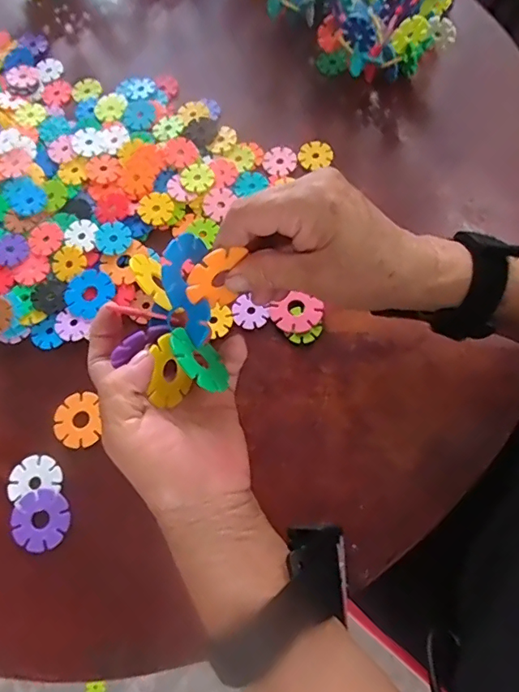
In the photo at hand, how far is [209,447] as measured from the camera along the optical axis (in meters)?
0.28

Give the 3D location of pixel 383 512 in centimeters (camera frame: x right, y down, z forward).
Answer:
(8.9, 11.8, 34.9)

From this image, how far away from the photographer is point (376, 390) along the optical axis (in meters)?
0.38

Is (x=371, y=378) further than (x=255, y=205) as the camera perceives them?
Yes

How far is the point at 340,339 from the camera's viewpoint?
396 mm

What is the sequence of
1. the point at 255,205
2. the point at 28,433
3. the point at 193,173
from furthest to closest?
the point at 193,173, the point at 28,433, the point at 255,205

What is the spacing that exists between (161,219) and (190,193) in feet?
0.12

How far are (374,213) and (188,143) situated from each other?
0.880 feet

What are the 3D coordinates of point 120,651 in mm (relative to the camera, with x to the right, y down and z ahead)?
(-94, 207, 332)

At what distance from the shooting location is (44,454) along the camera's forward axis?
382 mm

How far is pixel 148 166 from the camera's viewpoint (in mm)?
450

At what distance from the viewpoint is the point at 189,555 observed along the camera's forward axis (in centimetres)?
25.2

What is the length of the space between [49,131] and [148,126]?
0.331 ft

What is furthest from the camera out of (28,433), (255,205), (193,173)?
(193,173)

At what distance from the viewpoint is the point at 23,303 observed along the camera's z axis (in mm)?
419

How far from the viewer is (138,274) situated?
287mm

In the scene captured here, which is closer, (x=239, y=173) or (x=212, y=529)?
(x=212, y=529)

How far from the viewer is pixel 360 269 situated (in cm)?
25.4

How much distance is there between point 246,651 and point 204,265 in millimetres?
210

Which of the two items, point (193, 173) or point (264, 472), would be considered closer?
point (264, 472)

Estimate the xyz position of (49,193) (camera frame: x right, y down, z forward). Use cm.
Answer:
(-19.1, -13.9, 44.8)

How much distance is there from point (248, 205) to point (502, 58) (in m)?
0.39

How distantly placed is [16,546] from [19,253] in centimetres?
24.1
